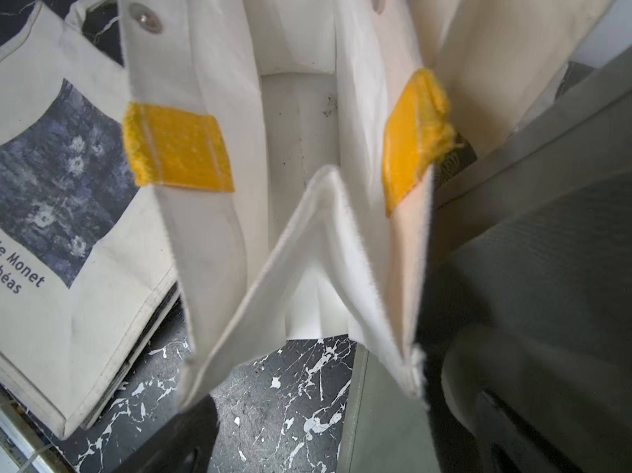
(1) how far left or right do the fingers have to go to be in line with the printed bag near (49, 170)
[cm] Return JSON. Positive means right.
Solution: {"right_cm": -34.4}
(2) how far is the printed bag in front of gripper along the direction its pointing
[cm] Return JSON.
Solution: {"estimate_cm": 25.1}
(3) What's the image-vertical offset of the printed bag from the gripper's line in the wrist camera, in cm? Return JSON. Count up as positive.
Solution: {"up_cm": 2.4}
